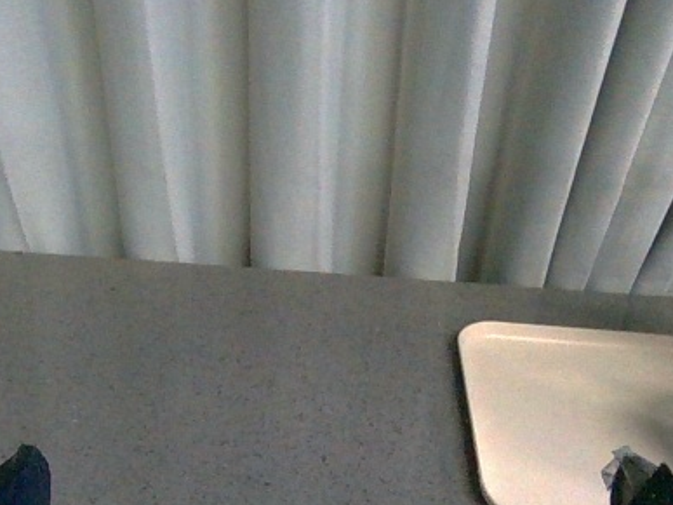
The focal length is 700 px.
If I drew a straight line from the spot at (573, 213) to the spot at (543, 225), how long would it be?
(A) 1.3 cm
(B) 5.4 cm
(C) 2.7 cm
(C)
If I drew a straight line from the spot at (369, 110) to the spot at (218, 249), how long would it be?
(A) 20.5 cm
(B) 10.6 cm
(A)
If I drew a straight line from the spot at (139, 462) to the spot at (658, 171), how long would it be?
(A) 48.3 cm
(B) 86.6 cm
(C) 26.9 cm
(A)
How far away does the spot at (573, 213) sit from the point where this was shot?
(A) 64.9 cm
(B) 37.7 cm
(A)
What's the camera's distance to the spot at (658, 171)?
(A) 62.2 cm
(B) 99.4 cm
(A)
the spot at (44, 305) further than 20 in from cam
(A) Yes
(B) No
(A)
